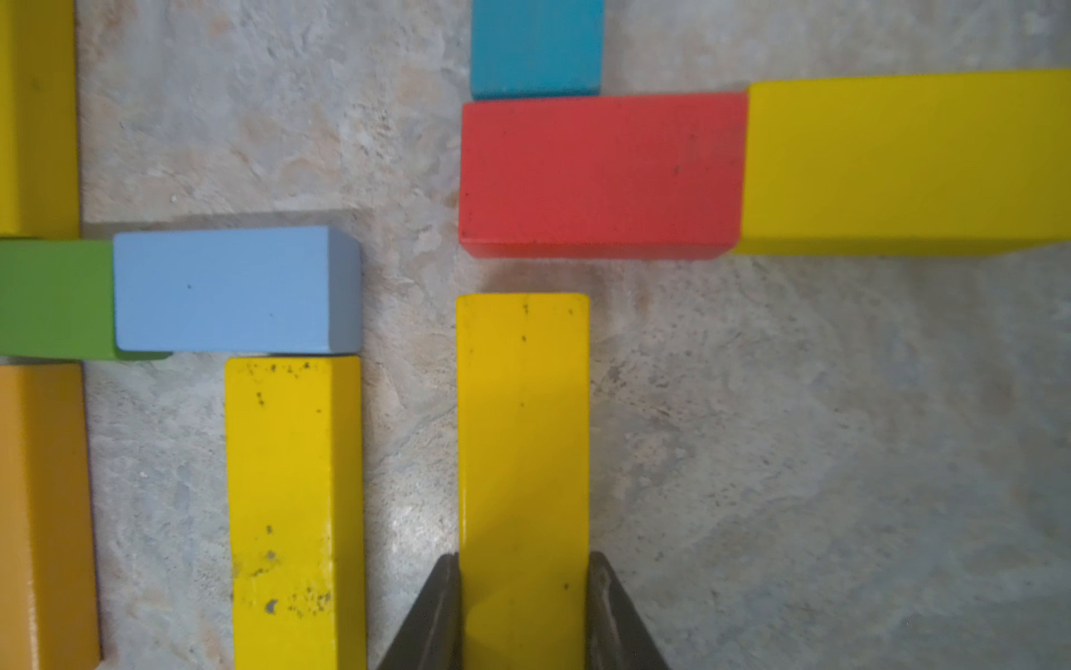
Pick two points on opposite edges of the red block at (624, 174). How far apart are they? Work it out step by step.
Actual size ≈ 6.1 cm
Edge pixels: (461, 173), (743, 176)
Size in pixels = √((743 - 461)² + (176 - 173)²) = 282 px
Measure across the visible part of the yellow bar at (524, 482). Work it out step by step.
Actual size ≈ 2.8 cm
Edge pixels: (459, 482), (588, 482)
Size in pixels = 588 - 459 = 129 px
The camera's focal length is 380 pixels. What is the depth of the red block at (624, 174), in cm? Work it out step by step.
Depth = focal length · actual size / size in pixels = 380 · 6.1 / 282 = 8.2 cm
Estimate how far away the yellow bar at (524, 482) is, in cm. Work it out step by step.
Depth = focal length · actual size / size in pixels = 380 · 2.8 / 129 = 8.2 cm
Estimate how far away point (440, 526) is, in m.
0.105
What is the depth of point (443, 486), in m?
0.104
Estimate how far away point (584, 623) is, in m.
0.085
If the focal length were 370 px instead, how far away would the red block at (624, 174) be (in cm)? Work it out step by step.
Depth = focal length · actual size / size in pixels = 370 · 6.1 / 282 = 8.0 cm
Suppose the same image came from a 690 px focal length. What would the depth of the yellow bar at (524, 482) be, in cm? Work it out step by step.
Depth = focal length · actual size / size in pixels = 690 · 2.8 / 129 = 15.0 cm
